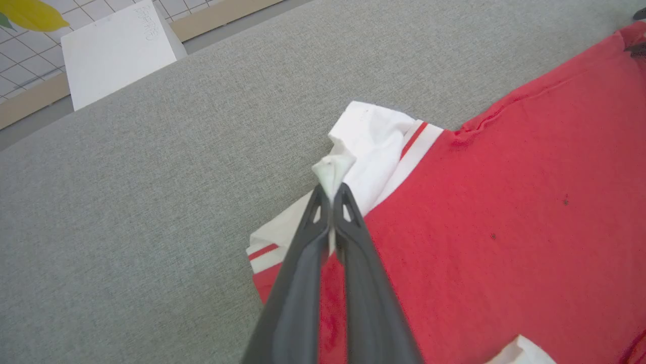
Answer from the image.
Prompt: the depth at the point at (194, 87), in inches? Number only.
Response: 8.4

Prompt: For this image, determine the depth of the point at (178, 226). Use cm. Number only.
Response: 16.9

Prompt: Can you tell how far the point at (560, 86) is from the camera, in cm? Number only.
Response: 19.8

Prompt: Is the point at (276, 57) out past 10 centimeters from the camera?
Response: Yes.

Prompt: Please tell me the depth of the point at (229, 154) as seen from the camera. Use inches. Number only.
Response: 7.3

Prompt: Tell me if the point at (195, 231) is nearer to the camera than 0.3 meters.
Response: Yes.

